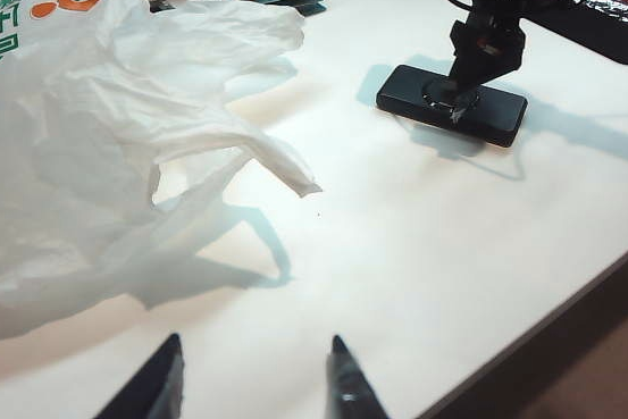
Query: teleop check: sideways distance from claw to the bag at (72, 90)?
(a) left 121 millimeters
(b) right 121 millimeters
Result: a
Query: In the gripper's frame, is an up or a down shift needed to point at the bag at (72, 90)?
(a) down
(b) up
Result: a
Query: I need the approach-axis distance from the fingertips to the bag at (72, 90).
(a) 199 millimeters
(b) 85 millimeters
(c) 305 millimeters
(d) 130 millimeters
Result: a
